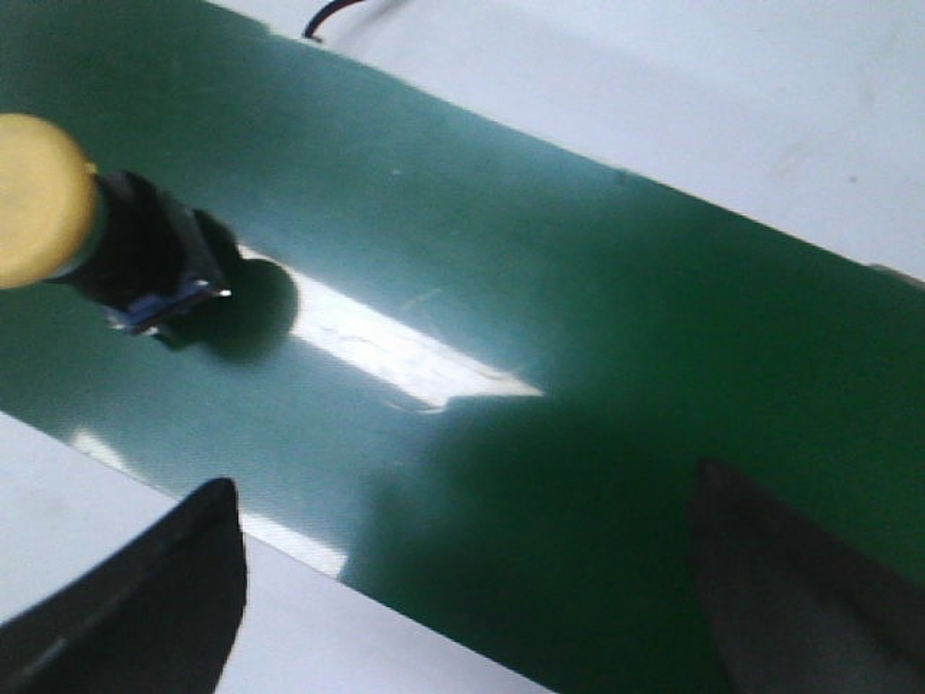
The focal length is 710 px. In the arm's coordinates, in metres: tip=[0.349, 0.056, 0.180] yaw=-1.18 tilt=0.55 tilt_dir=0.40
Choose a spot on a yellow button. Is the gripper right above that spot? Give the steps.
Yellow button: at (46, 174)
Spot straight below the gripper: (476, 500)
Error right in the image ≈ -0.068 m
Error up in the image ≈ 0.057 m
Image right, in the arm's axes = (cos(yaw), sin(yaw)) = (cos(-1.18), sin(-1.18)) = (0.381, -0.925)
Image up, in the arm's axes = (-sin(yaw), cos(yaw)) = (0.925, 0.381)
Move = error right * image right + error up * image up = -0.068 * (0.381, -0.925) + 0.057 * (0.925, 0.381) = (0.027, 0.085) m
Goal = tip + move = (0.349, 0.056) + (0.027, 0.085) = (0.376, 0.141) m
Length of the move = sqrt(0.027^2 + 0.085^2) = 0.089 m
Lined up (within 0.02 m)? 0.089 >= 0.02, so no
